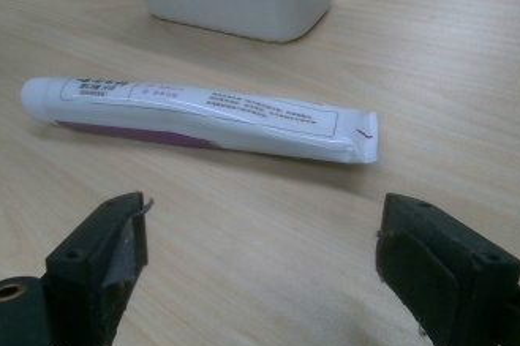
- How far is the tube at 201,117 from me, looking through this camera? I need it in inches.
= 6.6
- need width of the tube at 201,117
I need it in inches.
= 1.0
